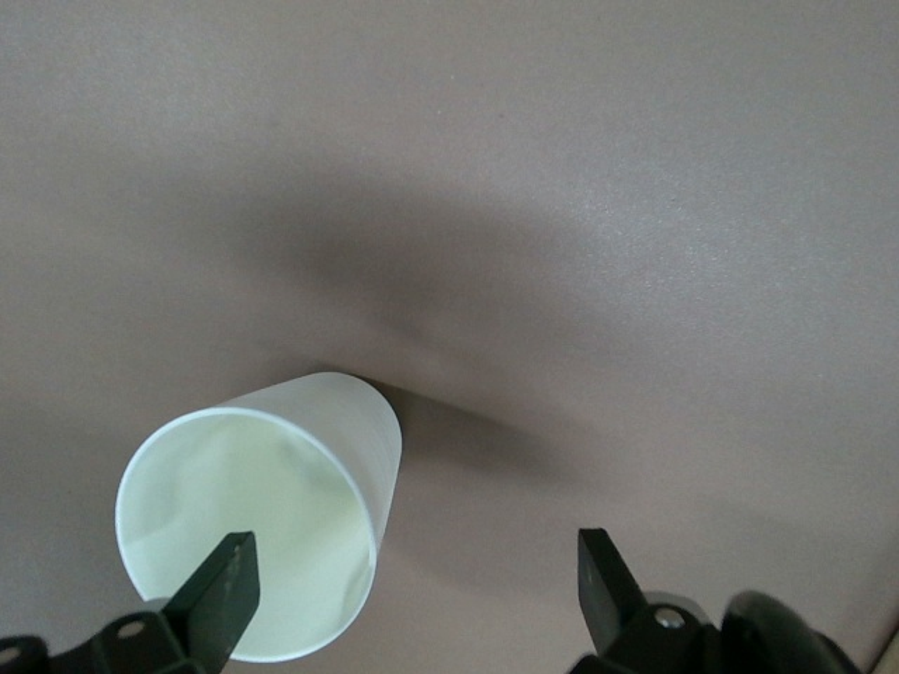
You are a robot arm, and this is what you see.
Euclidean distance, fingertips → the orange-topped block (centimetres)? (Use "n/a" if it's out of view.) n/a
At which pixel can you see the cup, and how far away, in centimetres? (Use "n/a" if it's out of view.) x=268, y=534, 19.3 cm
